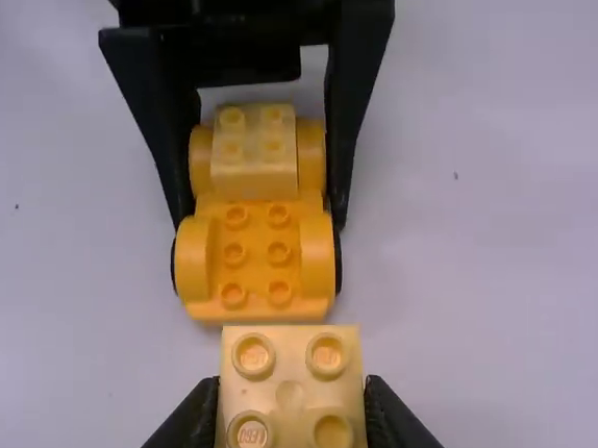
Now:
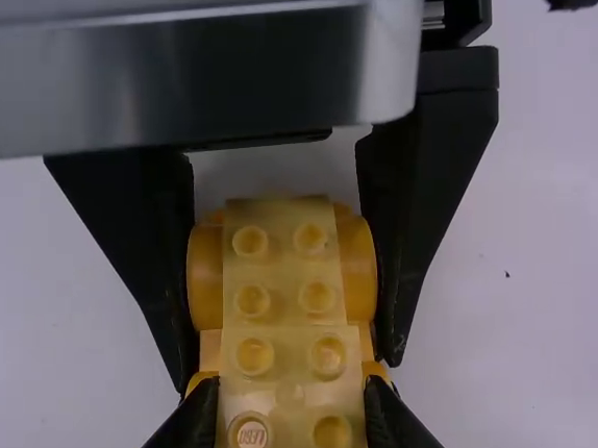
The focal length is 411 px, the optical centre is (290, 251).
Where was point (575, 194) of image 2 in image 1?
[514, 128]
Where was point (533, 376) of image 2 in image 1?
[465, 249]
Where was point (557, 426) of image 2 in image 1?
[481, 283]
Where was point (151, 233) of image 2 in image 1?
[172, 102]
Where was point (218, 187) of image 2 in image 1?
hidden
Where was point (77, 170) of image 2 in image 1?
[127, 53]
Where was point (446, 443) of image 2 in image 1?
[389, 290]
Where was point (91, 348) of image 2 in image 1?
[125, 220]
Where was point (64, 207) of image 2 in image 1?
[112, 133]
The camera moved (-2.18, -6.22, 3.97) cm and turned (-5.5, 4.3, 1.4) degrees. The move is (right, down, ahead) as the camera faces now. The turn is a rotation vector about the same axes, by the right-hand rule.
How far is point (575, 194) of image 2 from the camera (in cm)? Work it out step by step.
In image 1: (514, 128)
Lens distortion: small
Corrected for the turn = (514, 128) rotated by (5.5, -4.3, -1.4) degrees = (479, 84)
Parallax in y = 84 - 194 = -110 px
Pixels from centre = 84 - 251 = -167 px
Depth = (focal length · move down - pixels from centre · move ahead) / parallax = (411 · (-6.22) - (-167) · 3.97) / (-110) = (-2556.42 - (-662.99)) / (-110) = -1893.43 / (-110) = 17.2 cm
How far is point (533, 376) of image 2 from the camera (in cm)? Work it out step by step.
In image 1: (465, 249)
Lens distortion: small
Corrected for the turn = (465, 249) rotated by (5.5, -4.3, -1.4) degrees = (430, 206)
Parallax in y = 206 - 376 = -170 px
Pixels from centre = 206 - 251 = -45 px
Depth = (focal length · move down - pixels from centre · move ahead) / parallax = (411 · (-6.22) - (-45) · 3.97) / (-170) = (-2556.42 - (-178.65)) / (-170) = -2377.77 / (-170) = 14.0 cm
